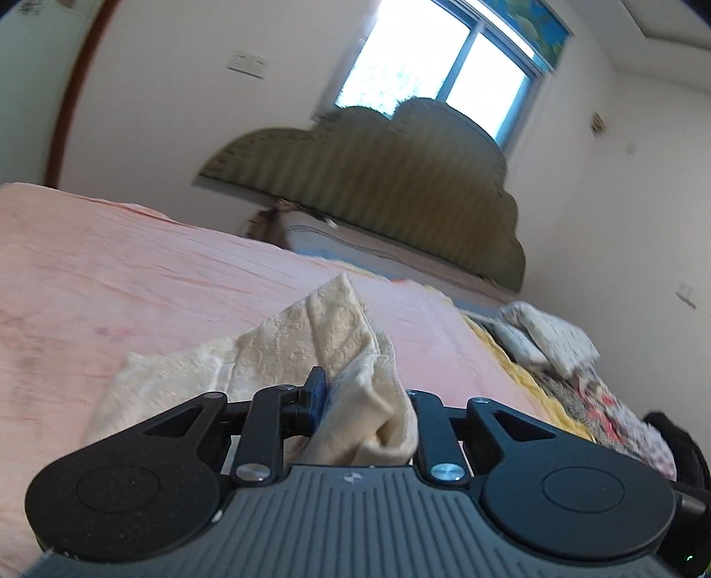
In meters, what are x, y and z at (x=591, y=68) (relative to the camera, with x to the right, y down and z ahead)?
(1.695, -1.625, 1.440)

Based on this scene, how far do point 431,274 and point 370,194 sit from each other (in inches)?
18.89

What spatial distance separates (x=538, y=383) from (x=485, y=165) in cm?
124.6

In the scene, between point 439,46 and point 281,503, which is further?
point 439,46

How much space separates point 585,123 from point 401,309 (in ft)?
7.057

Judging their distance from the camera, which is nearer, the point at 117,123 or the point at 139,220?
the point at 139,220

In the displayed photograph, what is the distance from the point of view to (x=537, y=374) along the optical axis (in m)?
0.921

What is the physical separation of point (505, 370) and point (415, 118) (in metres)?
1.200

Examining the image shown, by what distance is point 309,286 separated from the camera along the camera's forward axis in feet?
2.291

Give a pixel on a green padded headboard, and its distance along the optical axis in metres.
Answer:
[400, 187], 1.549 metres

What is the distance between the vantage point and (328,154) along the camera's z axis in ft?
4.516

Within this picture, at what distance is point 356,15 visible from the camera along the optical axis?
1114mm

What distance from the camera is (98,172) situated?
1.105 metres

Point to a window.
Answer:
(436, 67)

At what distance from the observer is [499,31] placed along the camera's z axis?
4.075 ft

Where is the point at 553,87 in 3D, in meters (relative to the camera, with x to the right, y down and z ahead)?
(1.264, -1.325, 1.482)

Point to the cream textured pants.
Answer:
[311, 351]

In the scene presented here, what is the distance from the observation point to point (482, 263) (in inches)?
76.43

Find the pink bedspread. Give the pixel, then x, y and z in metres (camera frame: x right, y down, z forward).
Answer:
(133,276), at (-0.346, -0.035, 0.444)

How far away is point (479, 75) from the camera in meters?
1.440

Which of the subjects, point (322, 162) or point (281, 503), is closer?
point (281, 503)
